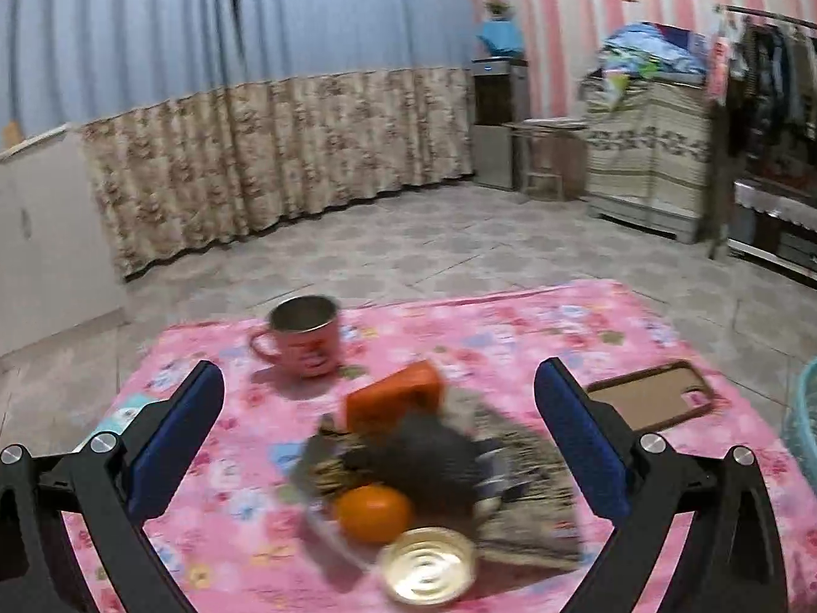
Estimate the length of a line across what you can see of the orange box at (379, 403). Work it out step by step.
Physical span ~ 8.6 cm
Edge pixels: (343, 417), (444, 380)
Span in pixels = sqrt((444 - 343)**2 + (417 - 380)**2) = 108 px
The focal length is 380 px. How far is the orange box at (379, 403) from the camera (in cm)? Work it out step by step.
Depth = focal length * physical span / span in pixels = 380 * 8.6 / 108 = 30.3 cm
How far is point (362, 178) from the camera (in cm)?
268.4
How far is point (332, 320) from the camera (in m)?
0.375
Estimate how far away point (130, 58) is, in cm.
158.0
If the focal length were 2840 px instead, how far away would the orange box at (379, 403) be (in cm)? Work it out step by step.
Depth = focal length * physical span / span in pixels = 2840 * 8.6 / 108 = 226.1 cm
